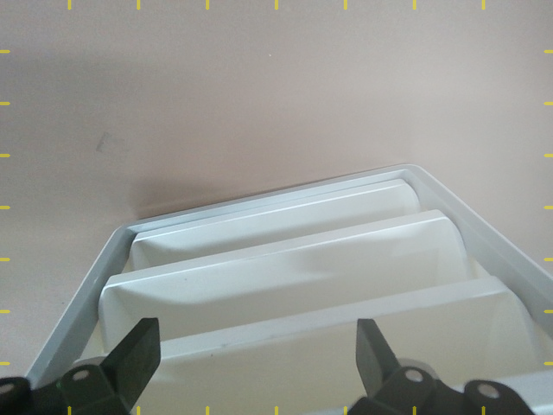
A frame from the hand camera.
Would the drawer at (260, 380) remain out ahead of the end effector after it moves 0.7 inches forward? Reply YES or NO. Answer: YES
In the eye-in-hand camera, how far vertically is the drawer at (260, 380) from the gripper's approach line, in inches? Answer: 1.7 inches down
